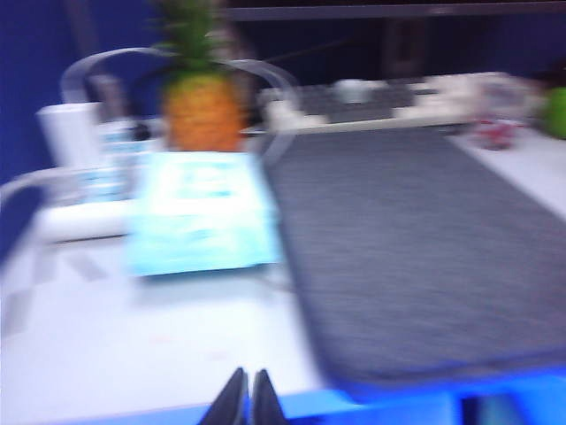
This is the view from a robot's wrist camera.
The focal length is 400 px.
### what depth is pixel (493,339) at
Approximately 0.252 m

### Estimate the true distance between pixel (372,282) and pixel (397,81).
Approximately 0.502 m

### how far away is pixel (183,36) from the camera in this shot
Approximately 0.469 m

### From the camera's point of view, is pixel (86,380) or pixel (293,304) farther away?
Pixel (293,304)

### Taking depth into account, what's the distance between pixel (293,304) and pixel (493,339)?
Approximately 0.140 m

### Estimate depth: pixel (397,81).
Approximately 0.698 m

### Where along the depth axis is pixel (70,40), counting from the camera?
Approximately 0.598 m

